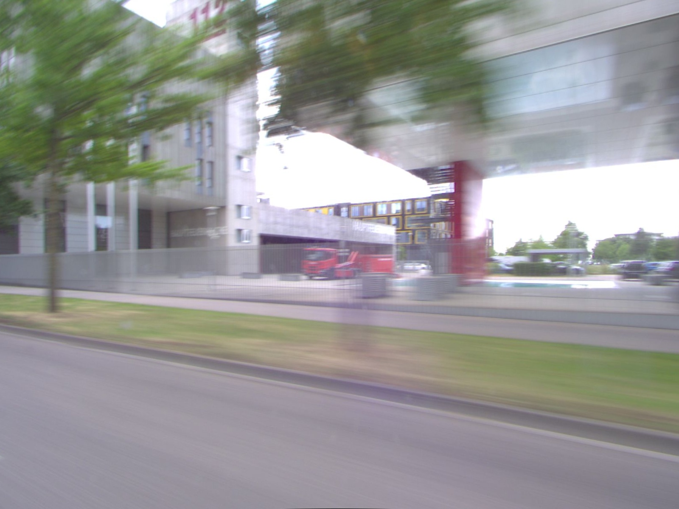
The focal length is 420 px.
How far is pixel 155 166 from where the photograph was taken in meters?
15.3

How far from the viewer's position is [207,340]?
758cm

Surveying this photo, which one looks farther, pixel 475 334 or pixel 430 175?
pixel 430 175

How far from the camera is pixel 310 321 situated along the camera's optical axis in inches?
445

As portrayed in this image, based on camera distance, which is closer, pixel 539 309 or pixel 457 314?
pixel 539 309

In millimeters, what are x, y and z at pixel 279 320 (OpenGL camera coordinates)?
(-1657, -1759, -11421)

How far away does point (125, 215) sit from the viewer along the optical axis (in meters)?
43.5

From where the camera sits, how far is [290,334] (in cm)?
900

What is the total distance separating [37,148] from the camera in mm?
11618

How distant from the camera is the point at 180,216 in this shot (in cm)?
4731

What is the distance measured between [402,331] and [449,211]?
16.2 meters

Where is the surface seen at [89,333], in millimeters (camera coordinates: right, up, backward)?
(-5133, -1554, -8484)

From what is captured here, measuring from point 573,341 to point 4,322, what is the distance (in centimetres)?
1346

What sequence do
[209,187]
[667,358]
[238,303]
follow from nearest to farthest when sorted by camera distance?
[667,358] < [238,303] < [209,187]

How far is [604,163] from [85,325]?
88.5 feet

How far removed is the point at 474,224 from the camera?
2536cm

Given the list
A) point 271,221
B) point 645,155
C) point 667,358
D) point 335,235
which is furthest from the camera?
point 335,235

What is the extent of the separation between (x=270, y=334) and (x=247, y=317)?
3.56 metres

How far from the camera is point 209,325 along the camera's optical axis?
10289 millimetres

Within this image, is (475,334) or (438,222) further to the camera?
(438,222)

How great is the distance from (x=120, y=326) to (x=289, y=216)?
4321 centimetres

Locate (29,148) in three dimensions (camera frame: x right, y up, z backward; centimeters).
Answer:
(-852, 279, -1141)

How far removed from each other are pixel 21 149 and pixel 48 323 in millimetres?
4806
